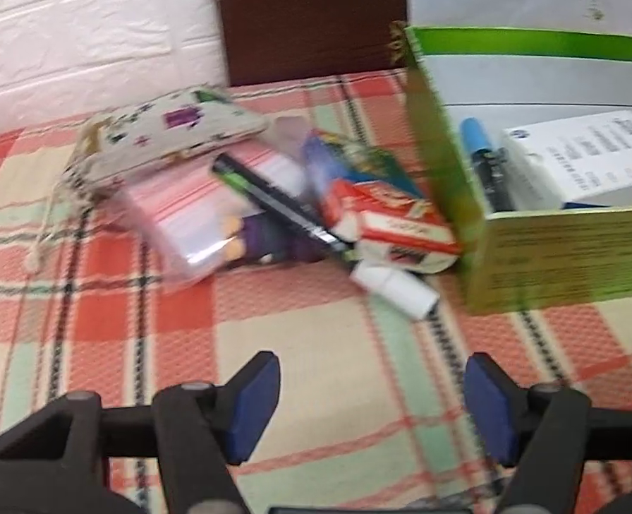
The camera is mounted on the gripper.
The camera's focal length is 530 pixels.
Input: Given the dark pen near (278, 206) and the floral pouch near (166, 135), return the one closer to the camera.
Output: The dark pen.
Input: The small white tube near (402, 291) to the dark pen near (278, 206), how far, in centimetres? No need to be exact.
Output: 7cm.
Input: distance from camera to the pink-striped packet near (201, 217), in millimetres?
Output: 282mm.
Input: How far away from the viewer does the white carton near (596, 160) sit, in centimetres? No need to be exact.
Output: 28cm.
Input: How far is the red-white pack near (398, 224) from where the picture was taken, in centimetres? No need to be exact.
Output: 25cm.
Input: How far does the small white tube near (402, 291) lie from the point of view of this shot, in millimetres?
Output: 250mm.
